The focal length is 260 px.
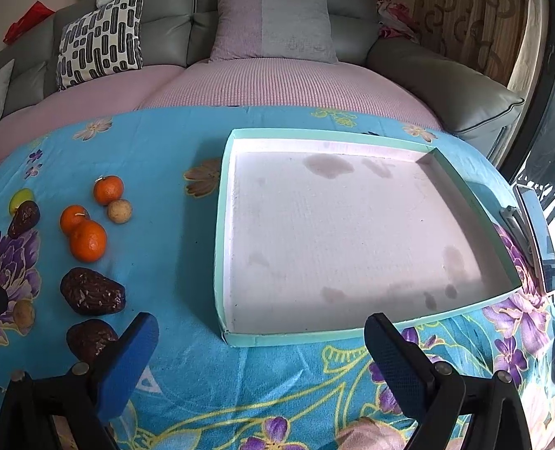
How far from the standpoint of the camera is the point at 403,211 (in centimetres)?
25.1

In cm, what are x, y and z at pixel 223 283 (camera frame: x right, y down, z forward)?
(-3.5, 3.8, 15.8)

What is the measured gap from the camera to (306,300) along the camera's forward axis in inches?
7.08

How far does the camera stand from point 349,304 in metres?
0.180

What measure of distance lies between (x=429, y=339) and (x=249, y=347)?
0.143 m

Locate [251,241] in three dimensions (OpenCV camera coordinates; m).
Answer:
(-0.022, 0.013, 0.211)

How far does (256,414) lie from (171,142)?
13.03 inches

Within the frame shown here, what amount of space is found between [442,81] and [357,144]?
0.512 m

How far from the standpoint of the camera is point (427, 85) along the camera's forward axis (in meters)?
0.552

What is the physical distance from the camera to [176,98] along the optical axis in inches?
18.27

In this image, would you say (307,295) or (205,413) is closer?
(205,413)

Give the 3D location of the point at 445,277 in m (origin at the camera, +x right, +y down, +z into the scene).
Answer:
(0.162, 0.047, 0.200)

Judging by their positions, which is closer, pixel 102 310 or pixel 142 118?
pixel 102 310

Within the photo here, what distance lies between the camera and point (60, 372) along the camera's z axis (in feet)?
0.368

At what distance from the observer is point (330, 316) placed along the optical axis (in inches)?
6.81

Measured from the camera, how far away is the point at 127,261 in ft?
0.618

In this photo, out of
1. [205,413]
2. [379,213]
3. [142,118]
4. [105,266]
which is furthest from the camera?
[142,118]

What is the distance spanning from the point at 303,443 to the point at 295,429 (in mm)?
11

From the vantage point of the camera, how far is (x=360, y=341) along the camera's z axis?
0.531 feet

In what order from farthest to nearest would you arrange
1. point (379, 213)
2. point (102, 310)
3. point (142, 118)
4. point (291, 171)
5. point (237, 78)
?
1. point (237, 78)
2. point (142, 118)
3. point (291, 171)
4. point (379, 213)
5. point (102, 310)

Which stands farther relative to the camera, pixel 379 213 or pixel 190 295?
pixel 379 213

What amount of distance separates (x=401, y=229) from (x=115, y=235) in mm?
280

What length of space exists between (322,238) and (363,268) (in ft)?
0.143
